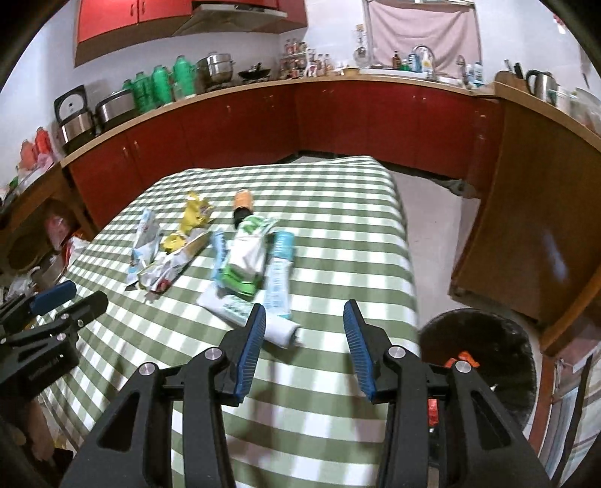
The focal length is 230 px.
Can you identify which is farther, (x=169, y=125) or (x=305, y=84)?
(x=305, y=84)

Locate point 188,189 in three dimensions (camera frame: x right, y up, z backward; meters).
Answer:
(-0.212, 0.116, -0.372)

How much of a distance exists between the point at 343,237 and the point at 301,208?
7.4 centimetres

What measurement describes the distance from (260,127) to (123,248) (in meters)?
1.583

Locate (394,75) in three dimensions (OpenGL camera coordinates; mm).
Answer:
(812, 1594, -1502)

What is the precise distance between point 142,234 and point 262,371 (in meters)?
0.204

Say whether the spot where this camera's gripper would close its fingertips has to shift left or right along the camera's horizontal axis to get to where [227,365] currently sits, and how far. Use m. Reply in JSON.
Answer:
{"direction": "left", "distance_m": 0.028}

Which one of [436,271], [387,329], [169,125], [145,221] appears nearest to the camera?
[387,329]

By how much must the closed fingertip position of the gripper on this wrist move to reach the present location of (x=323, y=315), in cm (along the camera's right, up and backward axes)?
(1.3, -0.8, -3.1)

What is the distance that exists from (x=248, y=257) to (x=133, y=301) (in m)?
0.136

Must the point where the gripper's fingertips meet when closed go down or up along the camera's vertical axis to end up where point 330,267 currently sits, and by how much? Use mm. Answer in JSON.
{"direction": "up", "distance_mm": 24}

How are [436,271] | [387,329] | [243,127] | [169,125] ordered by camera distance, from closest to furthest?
[387,329] < [436,271] < [169,125] < [243,127]

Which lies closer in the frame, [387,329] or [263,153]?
[387,329]

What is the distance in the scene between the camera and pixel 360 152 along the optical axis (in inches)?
68.93

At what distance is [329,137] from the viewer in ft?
5.930

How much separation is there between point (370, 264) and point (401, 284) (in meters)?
0.033

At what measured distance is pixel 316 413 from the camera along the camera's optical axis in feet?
0.356

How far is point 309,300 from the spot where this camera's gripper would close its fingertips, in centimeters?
4.2

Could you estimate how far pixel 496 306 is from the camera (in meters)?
0.689

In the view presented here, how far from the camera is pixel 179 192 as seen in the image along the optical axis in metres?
0.368

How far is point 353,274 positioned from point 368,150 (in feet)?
5.899

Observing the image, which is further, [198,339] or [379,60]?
[379,60]

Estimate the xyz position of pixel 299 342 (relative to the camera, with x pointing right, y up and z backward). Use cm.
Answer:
(-0.3, -6.0, -14.6)

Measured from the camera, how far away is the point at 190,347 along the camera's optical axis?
0.476 feet

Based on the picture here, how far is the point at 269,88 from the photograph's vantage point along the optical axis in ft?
4.688

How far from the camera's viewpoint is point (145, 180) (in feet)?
3.280

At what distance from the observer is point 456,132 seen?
3.869ft
